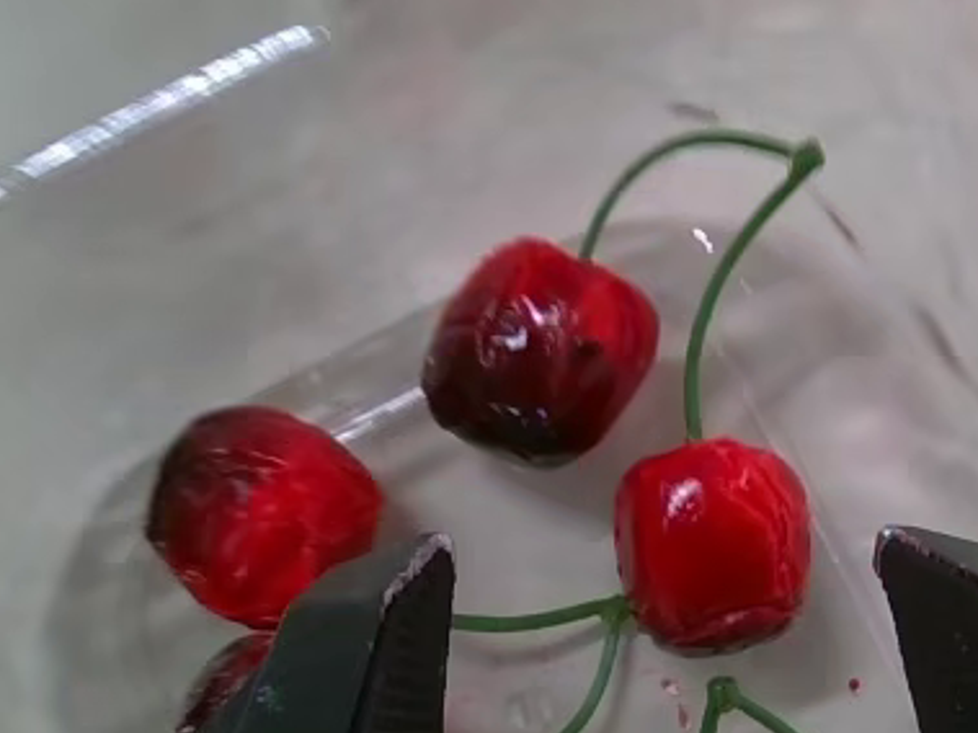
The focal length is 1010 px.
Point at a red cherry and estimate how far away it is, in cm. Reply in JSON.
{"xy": [545, 339], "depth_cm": 13.9}
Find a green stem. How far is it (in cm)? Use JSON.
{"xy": [690, 375], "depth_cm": 15.6}
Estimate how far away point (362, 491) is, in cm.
15.4
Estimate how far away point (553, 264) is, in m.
0.143
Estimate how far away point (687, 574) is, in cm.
13.7
